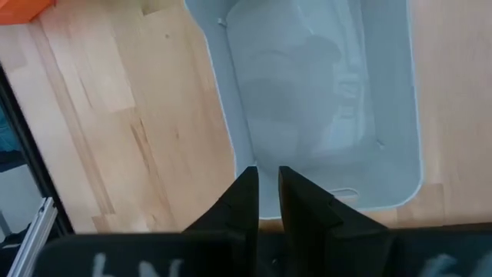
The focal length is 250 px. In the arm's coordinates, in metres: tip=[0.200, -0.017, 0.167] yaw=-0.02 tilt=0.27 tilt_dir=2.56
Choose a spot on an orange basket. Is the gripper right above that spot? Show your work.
Orange basket: pixel (23, 14)
Where the gripper would land: (293, 124)
Error right in the image: about -0.305 m
Error up in the image: about 0.121 m
Image right, in the arm's axes = (cos(yaw), sin(yaw)) = (cos(-0.02), sin(-0.02)) = (1.000, -0.020)
Image up, in the arm's axes = (-sin(yaw), cos(yaw)) = (0.020, 1.000)
Move = error right * image right + error up * image up = -0.305 * (1.000, -0.020) + 0.121 * (0.020, 1.000) = (-0.303, 0.127) m
Target = tip + move = (0.200, -0.017) + (-0.303, 0.127) = (-0.103, 0.110) m
Length of the move = sqrt((-0.303)^2 + 0.127^2) = 0.329 m
Lined up (within 0.02 m)? 0.329 >= 0.02, so no
